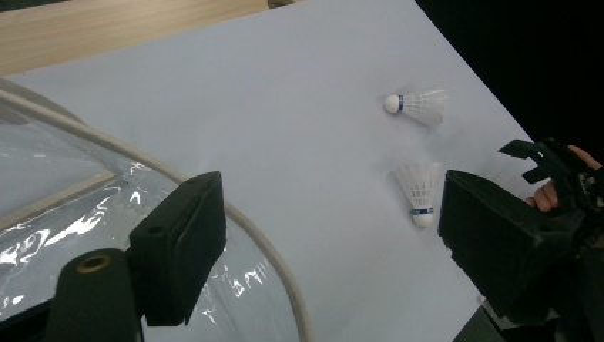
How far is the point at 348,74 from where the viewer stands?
1.501 ft

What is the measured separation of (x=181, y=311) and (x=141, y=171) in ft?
0.937

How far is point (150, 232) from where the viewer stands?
63mm

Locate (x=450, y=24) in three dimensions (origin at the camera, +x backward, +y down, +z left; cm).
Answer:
(-73.3, -35.0, -35.4)

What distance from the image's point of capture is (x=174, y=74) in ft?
1.206

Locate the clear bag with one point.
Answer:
(63, 207)

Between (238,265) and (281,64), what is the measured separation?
0.881ft

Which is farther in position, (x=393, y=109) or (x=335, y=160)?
(x=393, y=109)

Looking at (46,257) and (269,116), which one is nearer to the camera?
(46,257)

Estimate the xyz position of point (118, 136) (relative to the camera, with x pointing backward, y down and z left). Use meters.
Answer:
(-0.323, -0.037, 0.193)

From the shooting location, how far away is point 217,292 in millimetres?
300

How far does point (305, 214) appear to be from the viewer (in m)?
0.358

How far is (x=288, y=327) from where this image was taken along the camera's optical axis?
30.9 cm

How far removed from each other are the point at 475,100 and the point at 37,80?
0.608 m

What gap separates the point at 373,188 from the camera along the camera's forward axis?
0.400 meters

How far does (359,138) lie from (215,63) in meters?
0.212

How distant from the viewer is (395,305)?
1.157 feet

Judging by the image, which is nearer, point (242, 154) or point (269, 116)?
point (242, 154)
